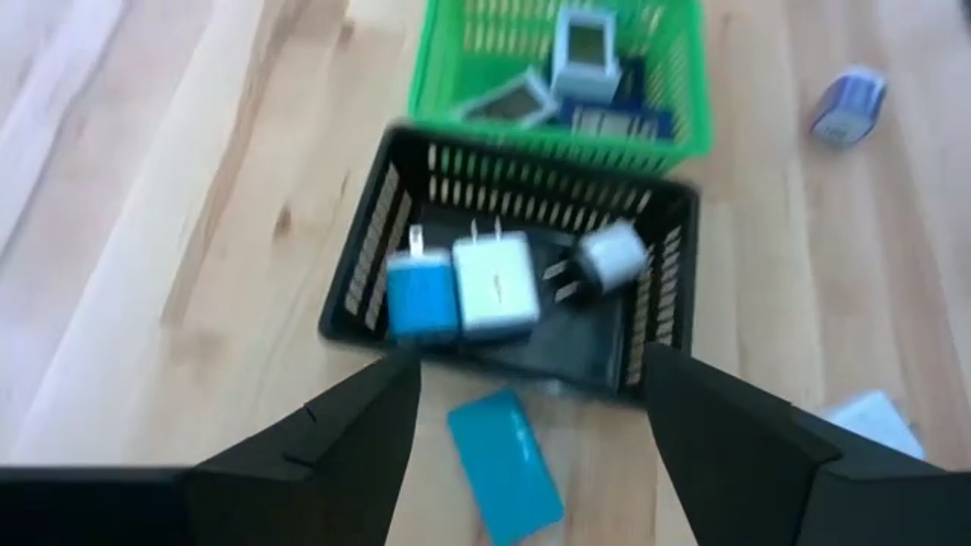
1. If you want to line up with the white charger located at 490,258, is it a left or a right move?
left
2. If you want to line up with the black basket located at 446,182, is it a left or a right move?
left
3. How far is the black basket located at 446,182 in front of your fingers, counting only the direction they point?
around 17.0 centimetres
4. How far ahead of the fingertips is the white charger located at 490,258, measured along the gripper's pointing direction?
around 13.4 centimetres
